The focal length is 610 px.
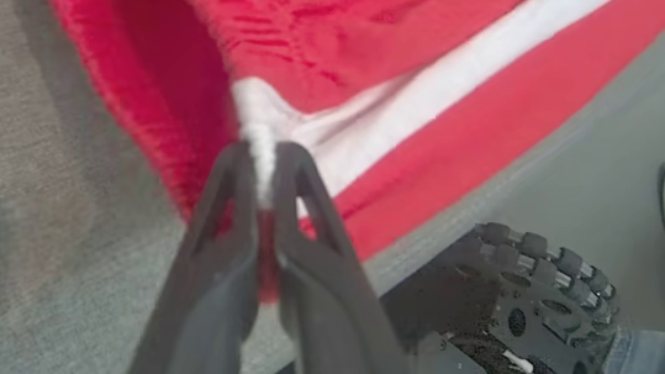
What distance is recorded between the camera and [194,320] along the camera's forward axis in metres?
0.073

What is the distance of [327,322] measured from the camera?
7.5cm

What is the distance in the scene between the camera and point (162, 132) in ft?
0.469

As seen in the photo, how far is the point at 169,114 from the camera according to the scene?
145mm

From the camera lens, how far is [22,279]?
0.149m

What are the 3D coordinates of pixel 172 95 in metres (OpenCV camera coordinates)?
(-0.039, -0.022, 0.146)

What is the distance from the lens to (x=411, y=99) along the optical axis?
0.143m

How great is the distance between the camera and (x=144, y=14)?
0.145m

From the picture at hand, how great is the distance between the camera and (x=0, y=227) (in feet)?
0.474

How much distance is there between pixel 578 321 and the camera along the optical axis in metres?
0.562
